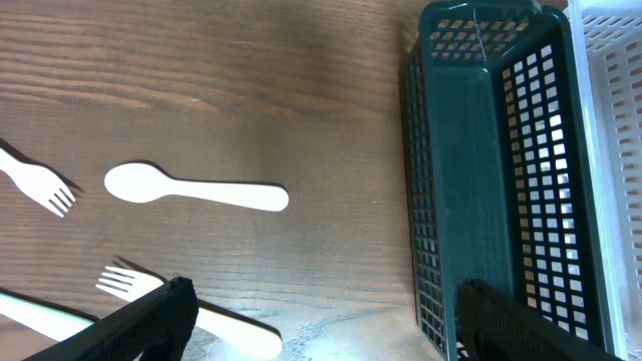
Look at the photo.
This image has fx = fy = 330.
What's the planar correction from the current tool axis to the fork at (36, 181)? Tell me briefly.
You'd move 244 mm left and 49 mm down.
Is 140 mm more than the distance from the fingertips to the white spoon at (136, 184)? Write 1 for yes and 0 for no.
0
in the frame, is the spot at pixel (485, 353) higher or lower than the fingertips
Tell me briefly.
The spot at pixel (485, 353) is lower in the frame.
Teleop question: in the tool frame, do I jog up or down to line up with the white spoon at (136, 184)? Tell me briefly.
You'd move down.
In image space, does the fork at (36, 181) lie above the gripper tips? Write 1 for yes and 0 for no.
1.
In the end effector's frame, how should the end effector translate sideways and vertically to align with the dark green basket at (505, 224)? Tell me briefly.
Move 182 mm right and 110 mm down.
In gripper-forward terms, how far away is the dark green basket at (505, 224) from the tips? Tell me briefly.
About 202 mm along the axis.
